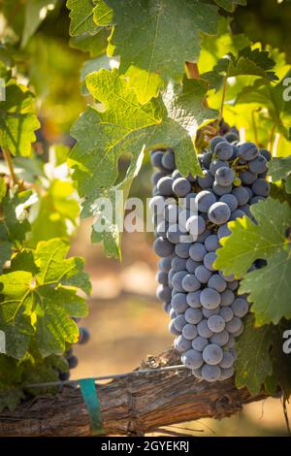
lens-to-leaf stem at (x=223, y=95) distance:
76.4 centimeters
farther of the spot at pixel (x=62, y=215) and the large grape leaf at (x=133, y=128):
the spot at pixel (x=62, y=215)
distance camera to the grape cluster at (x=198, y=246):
73.0 centimeters
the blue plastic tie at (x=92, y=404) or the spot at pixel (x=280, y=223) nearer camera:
the spot at pixel (x=280, y=223)
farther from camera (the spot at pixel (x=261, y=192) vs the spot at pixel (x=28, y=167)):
the spot at pixel (x=28, y=167)
